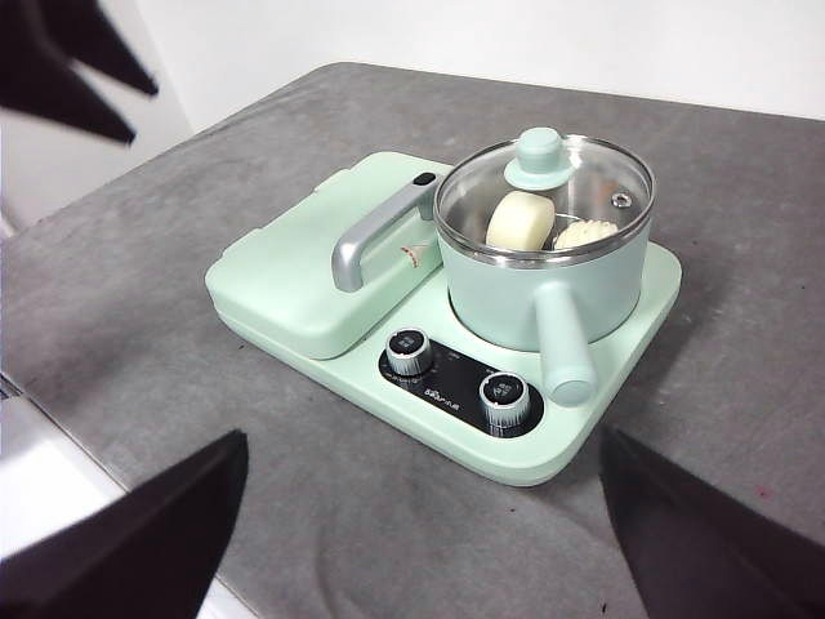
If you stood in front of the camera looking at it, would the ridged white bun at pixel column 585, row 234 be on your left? yes
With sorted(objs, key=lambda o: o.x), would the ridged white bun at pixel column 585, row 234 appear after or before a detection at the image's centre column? after
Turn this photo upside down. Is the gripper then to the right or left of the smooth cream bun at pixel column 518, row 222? right
